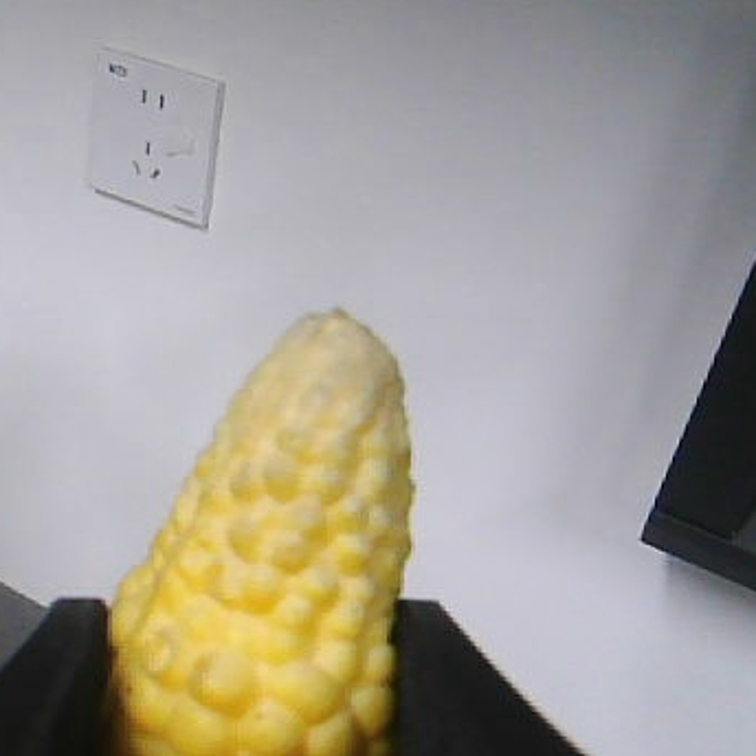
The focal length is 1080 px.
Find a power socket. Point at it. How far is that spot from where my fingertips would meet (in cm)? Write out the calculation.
Where the fingertips would meet: pixel (253, 684), depth: about 12.0 cm
Power socket: pixel (154, 128), depth: about 65.8 cm
Ahead = object depth - fingertip depth = 65.8 - 12.0 = 53.8 cm
Right of the fingertips: about -5.9 cm
Down from the fingertips: about -20.3 cm
Distance = sqrt(ahead^2 + right^2 + down^2) = sqrt(53.8^2 + (-5.9)^2 + (-20.3)^2) = 57.8 cm
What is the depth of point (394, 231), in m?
0.60
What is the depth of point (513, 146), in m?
0.55
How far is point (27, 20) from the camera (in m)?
0.68
